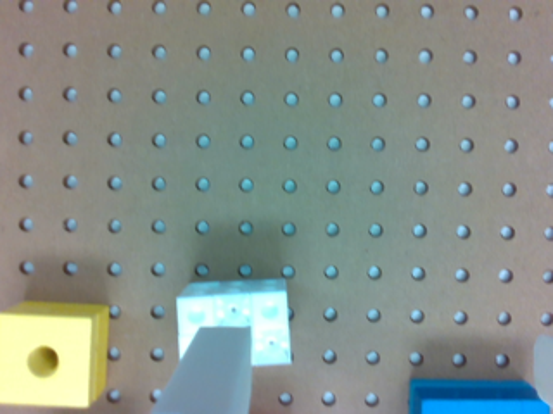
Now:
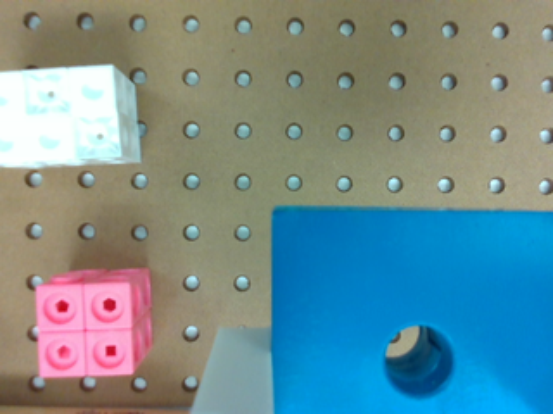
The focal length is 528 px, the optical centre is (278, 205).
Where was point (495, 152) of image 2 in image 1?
out of view
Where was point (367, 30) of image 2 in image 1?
[481, 233]
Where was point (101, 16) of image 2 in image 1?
[258, 223]
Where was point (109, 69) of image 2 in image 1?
[283, 296]
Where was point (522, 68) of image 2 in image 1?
out of view
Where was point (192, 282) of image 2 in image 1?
out of view
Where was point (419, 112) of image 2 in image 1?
[524, 302]
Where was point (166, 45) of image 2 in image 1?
[311, 246]
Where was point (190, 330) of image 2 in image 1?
out of view
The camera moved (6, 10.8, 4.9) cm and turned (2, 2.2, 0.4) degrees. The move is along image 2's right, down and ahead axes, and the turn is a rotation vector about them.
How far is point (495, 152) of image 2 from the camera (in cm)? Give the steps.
Same point in image 1: out of view, so can't triangulate
Depth by eye ≈ 25.6 cm
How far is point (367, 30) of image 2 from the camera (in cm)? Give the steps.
Same point in image 1: (481, 233)
Lens distortion: small
With the camera's turn undone = (481, 233) rotated by (-2, -2.2, -0.4) degrees = (459, 250)
Parallax in y = 250 − 30 = 220 px
Pixels from centre = 250 − 205 = 45 px
Depth = (focal length × move down − pixels from centre × move ahead) / parallax = (528 × 10.8 − 45 × 4.9) / 220 = (5702.4 − 220.5) / 220 = 5481.9 / 220 = 24.9 cm
